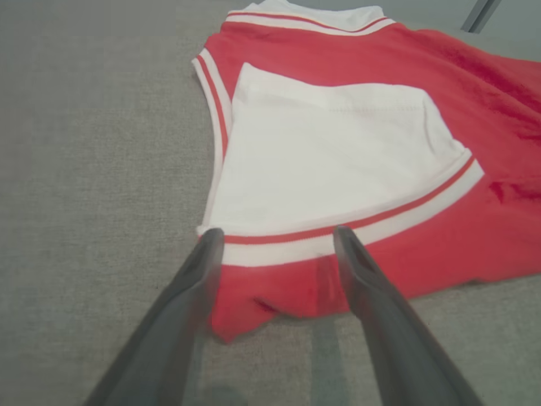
- Under 3 inches from the camera, the point at (502, 261)? Answer yes or no.
= No
- The point at (39, 326) vs the point at (516, 216): is the first one nearer the camera? Answer yes or no.
= Yes
- how far away is the point at (359, 389) from the point at (315, 363)
Give it in inches. Just the number.
= 0.8
